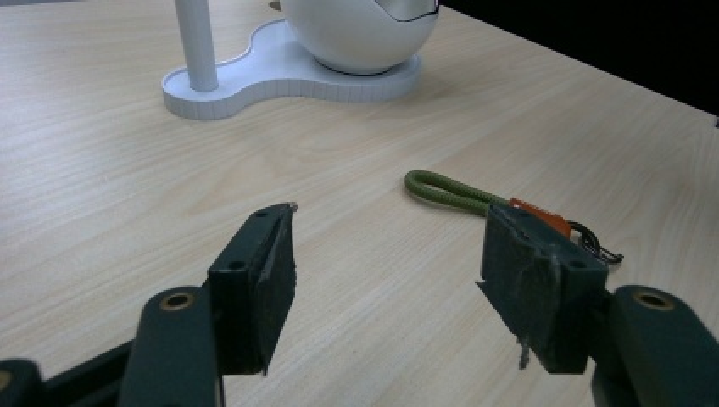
the depth at the surface at column 557, row 216? A rough figure will do.
Answer:
The depth is 22 centimetres.
I'd like the distance from the camera to the surface at column 204, row 104. A rough figure will do.
Answer:
Around 26 centimetres.
Quick one: how much further out is the surface at column 636, row 239 than the surface at column 519, row 243? A rough figure will do.
Answer:
Around 15 centimetres, I think.
How far into the scene is the surface at column 280, row 278, counting from the camera? A rough figure will do.
Answer:
Maybe 9 centimetres.
i need the depth for the surface at column 373, row 158
A rough figure will do.
Answer:
The depth is 26 centimetres.
what is distance of the surface at column 507, row 156 to the camera
A rough figure will do.
Answer:
Its depth is about 29 centimetres.
